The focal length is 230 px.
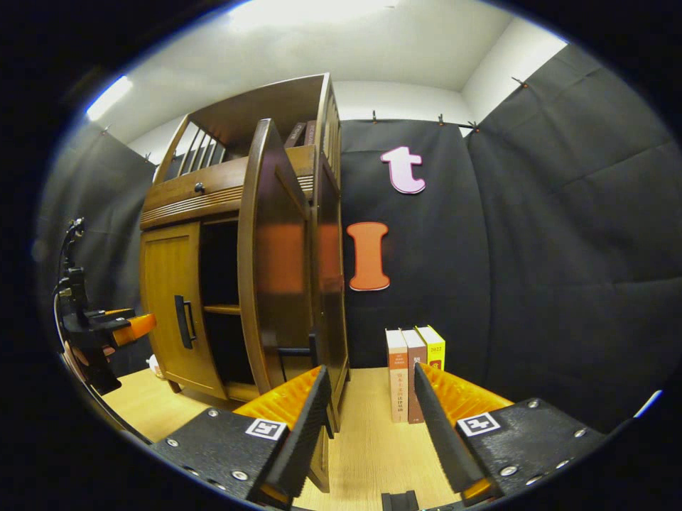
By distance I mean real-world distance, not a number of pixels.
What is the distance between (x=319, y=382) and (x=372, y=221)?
941mm

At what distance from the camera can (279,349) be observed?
6.89 inches

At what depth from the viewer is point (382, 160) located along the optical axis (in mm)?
1038

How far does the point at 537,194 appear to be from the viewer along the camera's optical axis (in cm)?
60.4

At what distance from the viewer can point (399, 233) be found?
99.2 centimetres

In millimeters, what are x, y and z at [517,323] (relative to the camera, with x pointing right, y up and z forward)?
(729, -327, 704)

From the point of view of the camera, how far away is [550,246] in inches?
22.12

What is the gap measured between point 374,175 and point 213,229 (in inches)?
30.90

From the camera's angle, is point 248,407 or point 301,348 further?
point 301,348

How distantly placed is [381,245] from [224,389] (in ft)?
2.865

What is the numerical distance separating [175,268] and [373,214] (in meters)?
0.824

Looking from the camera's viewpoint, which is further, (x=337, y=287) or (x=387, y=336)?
(x=337, y=287)

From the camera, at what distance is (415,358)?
441 mm

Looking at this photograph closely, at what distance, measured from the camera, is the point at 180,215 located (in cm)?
49.5

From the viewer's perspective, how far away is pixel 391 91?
1.642 metres

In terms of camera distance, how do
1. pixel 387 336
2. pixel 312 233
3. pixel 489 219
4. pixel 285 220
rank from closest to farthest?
pixel 285 220 < pixel 312 233 < pixel 387 336 < pixel 489 219

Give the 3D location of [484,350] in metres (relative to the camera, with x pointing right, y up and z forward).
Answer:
(0.677, -0.524, 0.847)

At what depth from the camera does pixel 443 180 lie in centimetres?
99.2

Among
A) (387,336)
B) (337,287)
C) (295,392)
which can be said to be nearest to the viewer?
(295,392)

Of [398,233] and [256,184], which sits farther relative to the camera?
[398,233]

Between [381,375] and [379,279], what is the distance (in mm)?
471

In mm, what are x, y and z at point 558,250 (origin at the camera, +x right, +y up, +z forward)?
(744, 25, 519)

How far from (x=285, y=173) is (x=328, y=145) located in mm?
470
